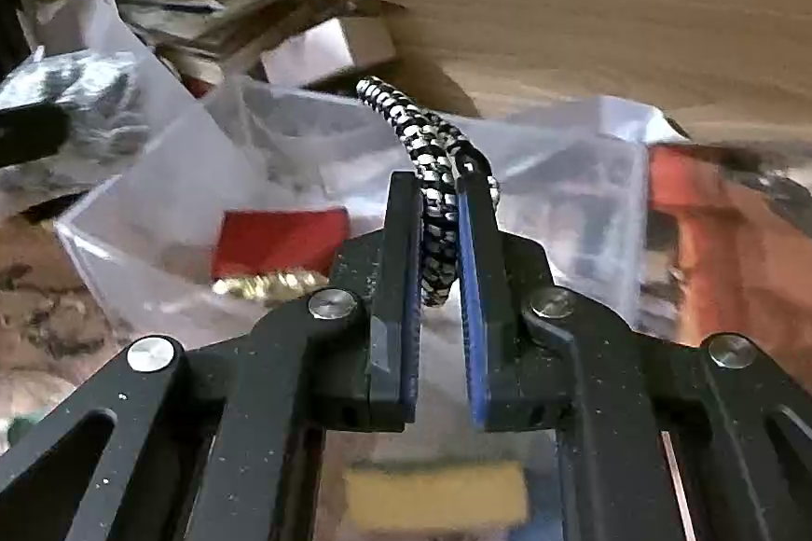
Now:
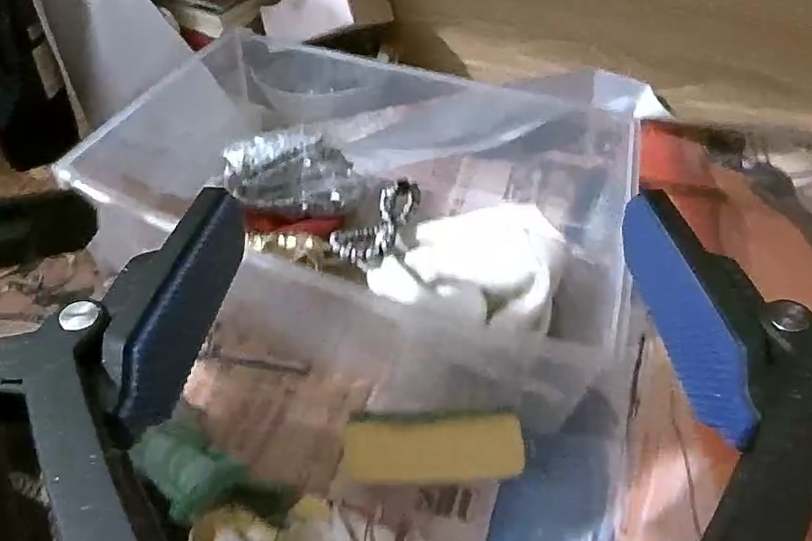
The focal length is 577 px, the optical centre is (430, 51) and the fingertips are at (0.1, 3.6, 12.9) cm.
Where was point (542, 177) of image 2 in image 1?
[551, 209]
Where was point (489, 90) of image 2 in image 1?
[493, 124]
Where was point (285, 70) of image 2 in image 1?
[287, 114]
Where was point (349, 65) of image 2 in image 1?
[348, 107]
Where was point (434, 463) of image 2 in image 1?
[437, 511]
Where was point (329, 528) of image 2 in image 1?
out of view
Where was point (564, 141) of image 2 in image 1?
[573, 170]
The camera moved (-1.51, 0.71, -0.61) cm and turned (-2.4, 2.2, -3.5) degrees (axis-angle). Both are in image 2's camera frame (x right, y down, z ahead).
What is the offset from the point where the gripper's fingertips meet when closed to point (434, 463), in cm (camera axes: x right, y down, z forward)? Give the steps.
Same point in image 1: (437, 511)
Lens distortion: too large to triangulate
Depth by eye ≈ 16.2 cm
Right of the camera ≈ 0.1 cm
Down from the camera ≈ 14.2 cm
Offset = (right, down, depth) - fingertips = (0.1, 14.2, 16.2) - (0.1, 3.6, 12.9) = (0.0, 10.6, 3.3) cm
Between the fingers? no
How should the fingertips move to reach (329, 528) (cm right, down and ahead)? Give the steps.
Same point in image 1: out of view, so can't triangulate
Depth by eye ≈ 14.5 cm
Right of the camera ≈ -3.5 cm
Down from the camera ≈ 16.3 cm
Offset = (right, down, depth) - fingertips = (-3.5, 16.3, 14.5) - (0.1, 3.6, 12.9) = (-3.6, 12.7, 1.6) cm
Between the fingers? no
